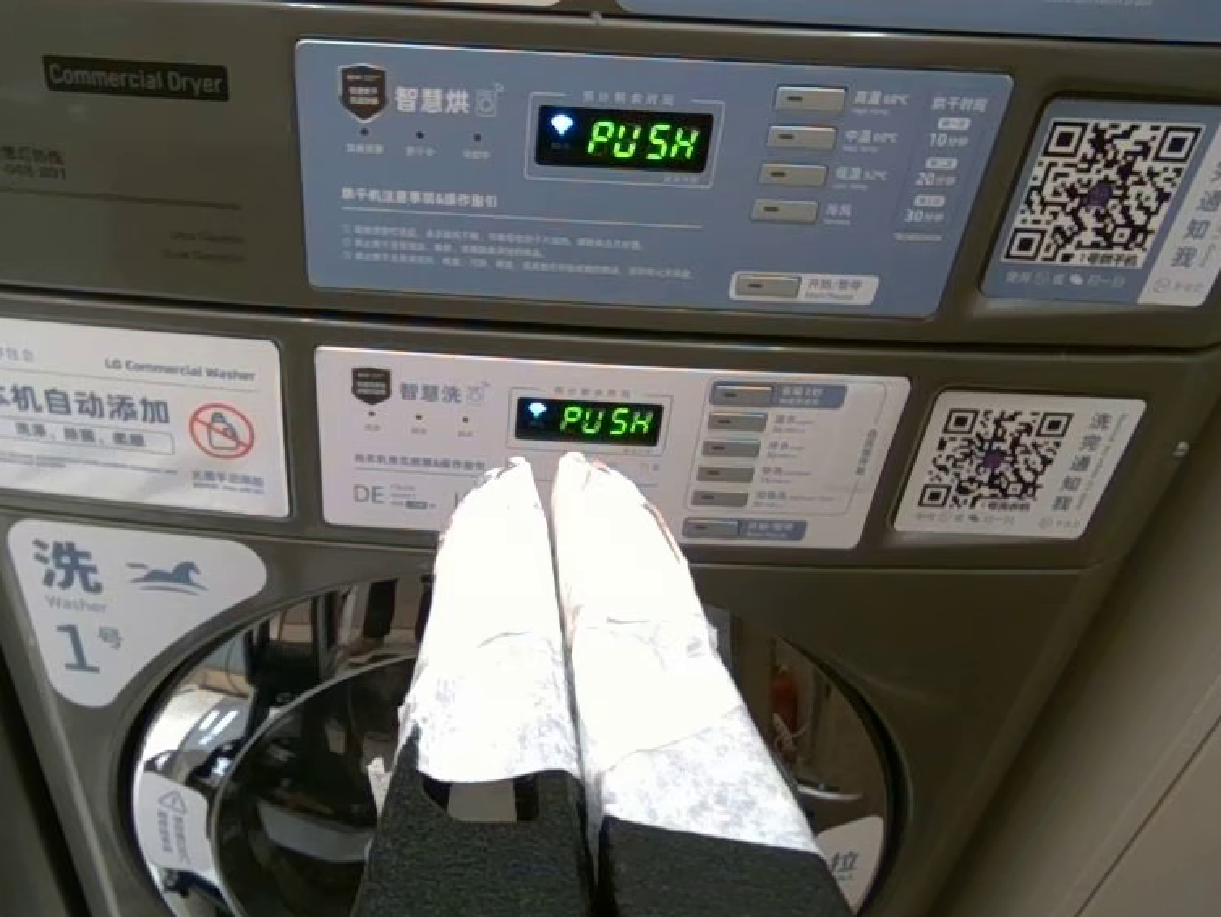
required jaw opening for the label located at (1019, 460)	10.3 cm.
